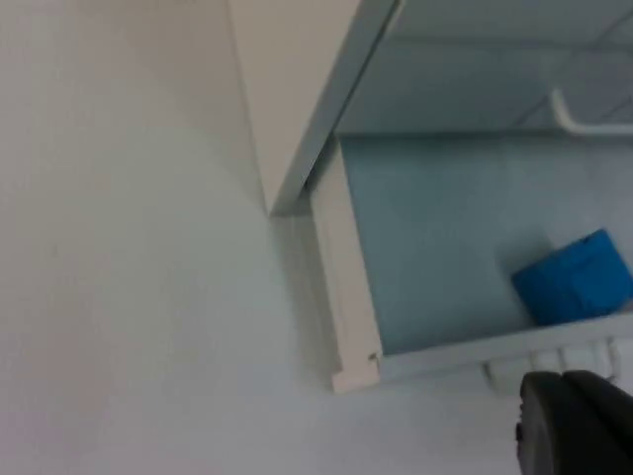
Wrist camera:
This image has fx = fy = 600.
**Question:** How far back from the lens is point column 474, row 170? (Unit: cm)
**Answer:** 47.5 cm.

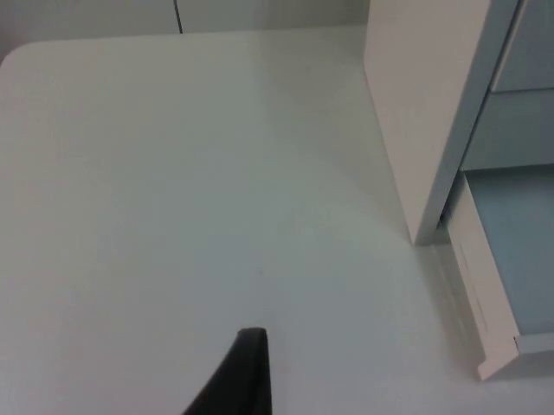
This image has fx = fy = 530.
**Question:** How far back from the lens is point column 118, row 14? (Unit: cm)
**Answer:** 62.0 cm.

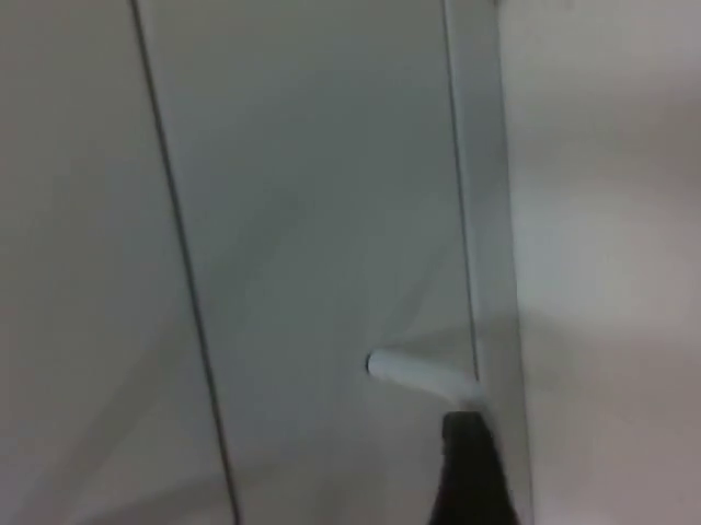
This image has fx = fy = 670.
**Question:** How far back from the lens is point column 586, row 71? (Unit: cm)
**Answer:** 15.3 cm.

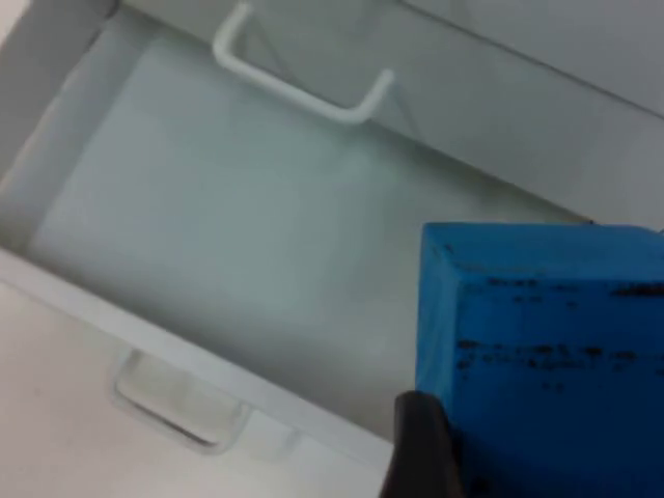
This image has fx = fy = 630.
**Question:** How far back from the lens is the block at column 538, row 354? (Unit: cm)
**Answer:** 10.0 cm.

